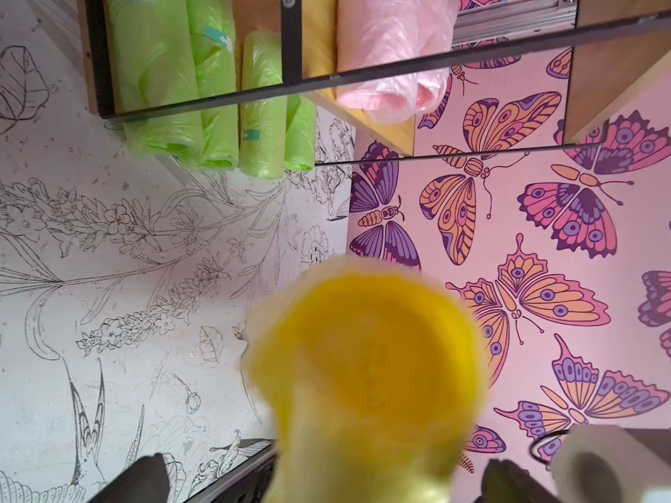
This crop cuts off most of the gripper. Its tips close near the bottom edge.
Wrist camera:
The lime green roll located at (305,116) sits 42 cm from the camera.
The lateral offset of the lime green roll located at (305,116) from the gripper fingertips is 3 cm to the left.
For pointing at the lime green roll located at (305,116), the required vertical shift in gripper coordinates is up.
